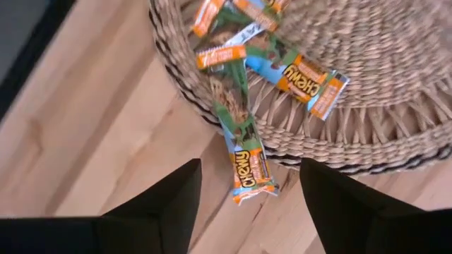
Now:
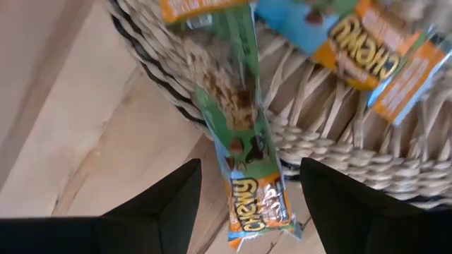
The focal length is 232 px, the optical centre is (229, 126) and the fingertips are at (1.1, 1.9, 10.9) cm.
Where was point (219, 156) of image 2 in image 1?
[227, 141]
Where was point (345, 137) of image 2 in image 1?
[299, 131]
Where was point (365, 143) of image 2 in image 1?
[311, 134]
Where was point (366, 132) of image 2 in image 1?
[311, 128]
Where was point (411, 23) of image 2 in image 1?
[323, 68]
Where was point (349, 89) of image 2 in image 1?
[300, 103]
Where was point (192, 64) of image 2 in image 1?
[214, 89]
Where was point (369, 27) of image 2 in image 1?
[302, 70]
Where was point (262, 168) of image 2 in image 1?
[252, 145]
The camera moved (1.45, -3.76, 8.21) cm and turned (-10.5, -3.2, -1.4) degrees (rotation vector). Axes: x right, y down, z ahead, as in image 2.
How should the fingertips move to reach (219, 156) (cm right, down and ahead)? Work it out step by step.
Match in image 1: (227, 141)
Lens distortion: small
Without the rotation = (227, 141) rotated by (10.5, 3.2, 1.4) degrees = (240, 98)
Shift in y = 98 - 156 = -58 px
Pixels from centre = 98 - 126 = -28 px
Depth = (focal length · move down - pixels from centre · move ahead) / shift = (232 · (-3.76) - (-28) · 8.21) / (-58) = (-872.32 - (-229.88)) / (-58) = -642.44 / (-58) = 11.1 cm
Right of the camera = (x - centre x) · depth / focal length = (219 - 229) · 11.1 / 232 = -0.5 cm
Down from the camera = (y - centre y) · depth / focal length = (156 - 126) · 11.1 / 232 = 1.4 cm
Offset = (right, down, depth) - fingertips = (-0.5, 1.4, 11.1) - (1.1, 1.9, 10.9) = (-1.6, -0.5, 0.2) cm
Would closing now pinch that exact spot? yes
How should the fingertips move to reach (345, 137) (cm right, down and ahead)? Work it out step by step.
Match in image 1: (299, 131)
Lens distortion: small
Without the rotation = (299, 131) rotated by (10.5, 3.2, 1.4) degrees = (315, 90)
Shift in y = 90 - 137 = -47 px
Pixels from centre = 90 - 126 = -36 px
Depth = (focal length · move down - pixels from centre · move ahead) / shift = (232 · (-3.76) - (-36) · 8.21) / (-47) = (-872.32 - (-295.56)) / (-47) = -576.76 / (-47) = 12.3 cm
Right of the camera = (x - centre x) · depth / focal length = (345 - 229) · 12.3 / 232 = 6.2 cm
Down from the camera = (y - centre y) · depth / focal length = (137 - 126) · 12.3 / 232 = 0.6 cm
Offset = (right, down, depth) - fingertips = (6.2, 0.6, 12.3) - (1.1, 1.9, 10.9) = (5.1, -1.3, 1.4) cm
Would closing now pinch that exact spot? no
